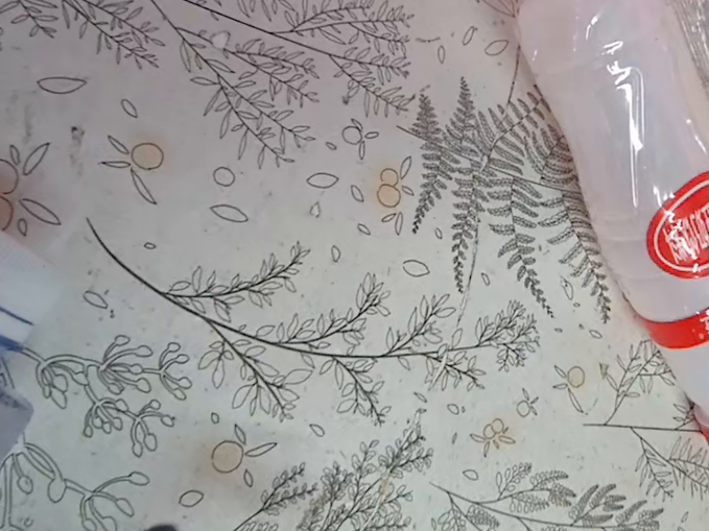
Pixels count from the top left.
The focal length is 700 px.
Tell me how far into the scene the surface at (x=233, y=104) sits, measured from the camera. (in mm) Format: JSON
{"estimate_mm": 245}
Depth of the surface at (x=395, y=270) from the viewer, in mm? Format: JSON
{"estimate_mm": 262}
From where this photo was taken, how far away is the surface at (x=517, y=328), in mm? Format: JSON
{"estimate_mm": 278}
